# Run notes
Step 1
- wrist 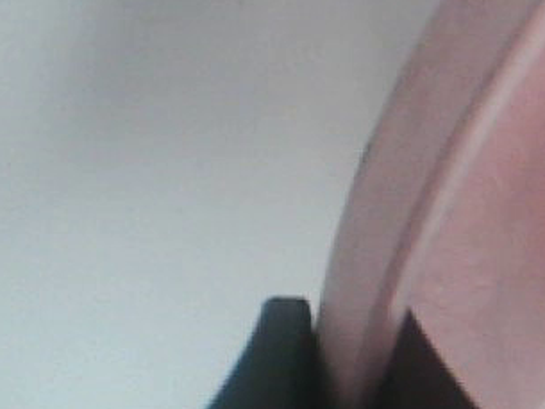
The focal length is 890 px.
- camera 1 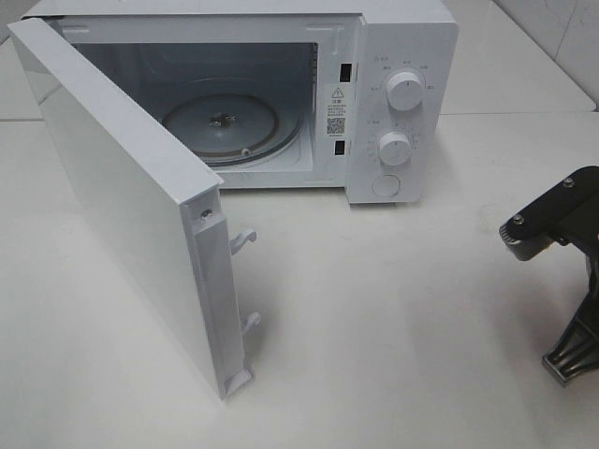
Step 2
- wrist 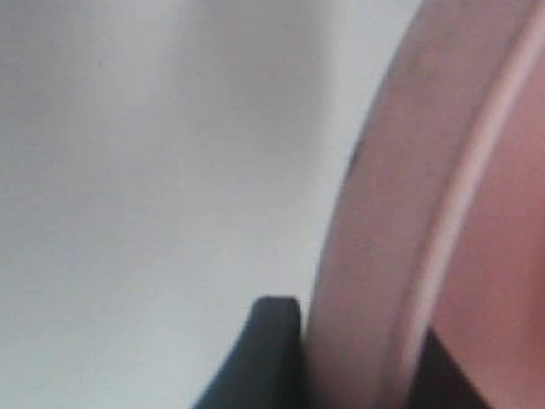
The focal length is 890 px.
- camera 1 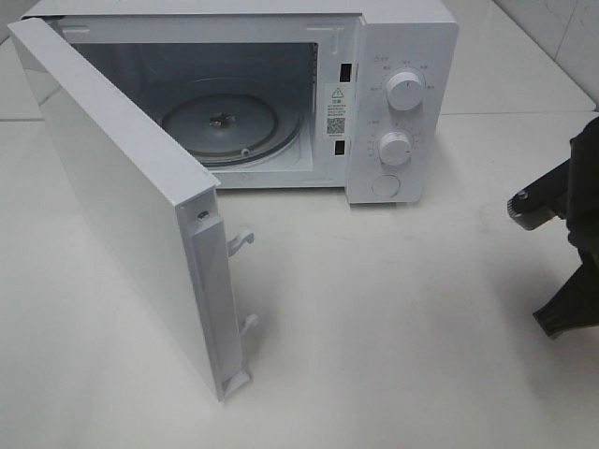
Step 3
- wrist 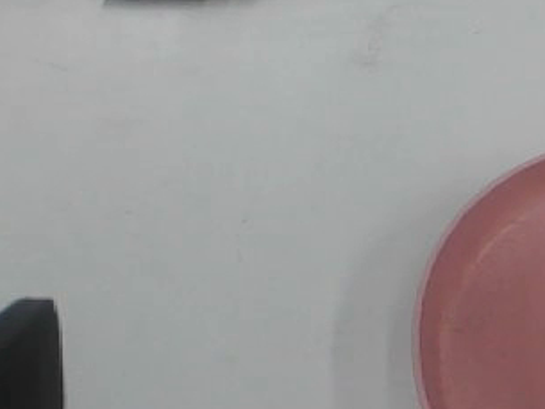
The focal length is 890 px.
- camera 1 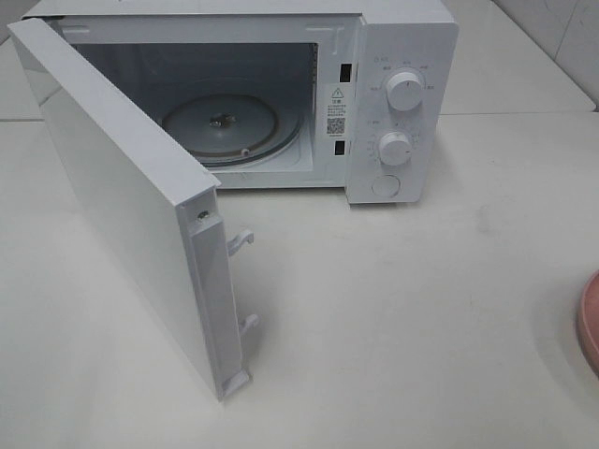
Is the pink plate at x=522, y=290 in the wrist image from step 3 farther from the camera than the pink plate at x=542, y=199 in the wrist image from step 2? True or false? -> True.
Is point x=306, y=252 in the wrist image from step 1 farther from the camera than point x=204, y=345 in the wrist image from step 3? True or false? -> False.
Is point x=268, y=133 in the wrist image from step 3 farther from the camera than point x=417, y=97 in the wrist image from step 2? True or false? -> True.
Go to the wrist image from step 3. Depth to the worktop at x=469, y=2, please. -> 51.7 cm.
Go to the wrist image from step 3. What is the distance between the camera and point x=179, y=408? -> 38.5 cm.
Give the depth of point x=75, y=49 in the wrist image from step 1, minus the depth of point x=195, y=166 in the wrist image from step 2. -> -3.6 cm.
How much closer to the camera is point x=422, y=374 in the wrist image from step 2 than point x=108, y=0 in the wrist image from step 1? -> 9.3 cm.
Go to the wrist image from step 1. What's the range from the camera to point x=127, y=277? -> 21.1 cm.
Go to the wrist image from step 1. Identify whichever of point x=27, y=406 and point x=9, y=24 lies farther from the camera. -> Point x=27, y=406.
